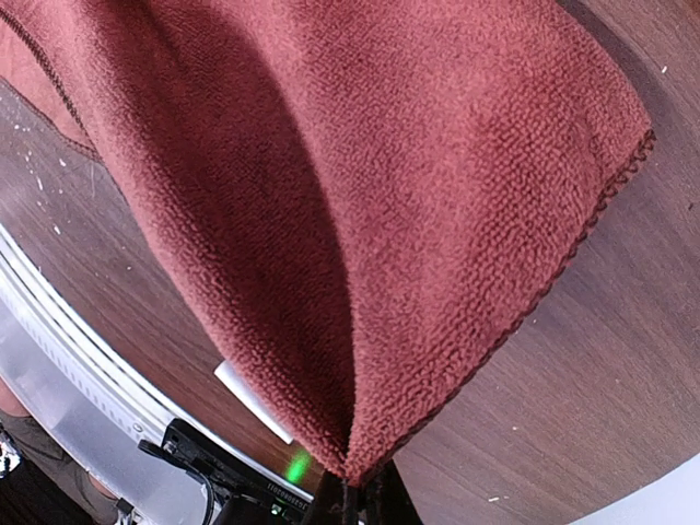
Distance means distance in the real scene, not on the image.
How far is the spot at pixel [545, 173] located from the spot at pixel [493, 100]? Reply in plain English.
The 3D distance between the spot at pixel [545, 173] and the spot at pixel [493, 100] comes to 2.2 cm.
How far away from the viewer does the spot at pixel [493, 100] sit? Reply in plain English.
The camera sees the spot at pixel [493, 100] at a depth of 8.0 cm.
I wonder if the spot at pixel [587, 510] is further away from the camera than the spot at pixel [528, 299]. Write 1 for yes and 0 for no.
1
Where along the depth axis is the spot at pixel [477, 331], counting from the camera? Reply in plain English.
The camera is separated from the spot at pixel [477, 331] by 8.6 cm.
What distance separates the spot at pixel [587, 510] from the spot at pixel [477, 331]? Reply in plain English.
The Euclidean distance from the spot at pixel [587, 510] to the spot at pixel [477, 331] measures 19.5 cm.
